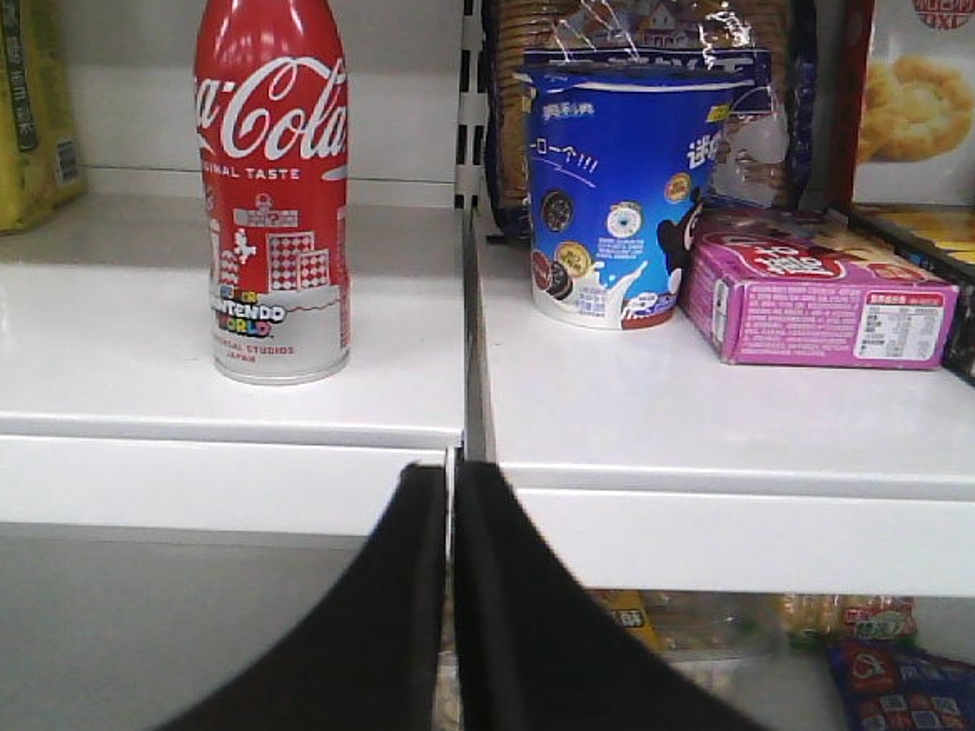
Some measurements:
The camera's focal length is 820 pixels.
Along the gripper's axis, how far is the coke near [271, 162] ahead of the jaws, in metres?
~0.172 m
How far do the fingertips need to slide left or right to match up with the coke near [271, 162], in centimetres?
5.6 cm left
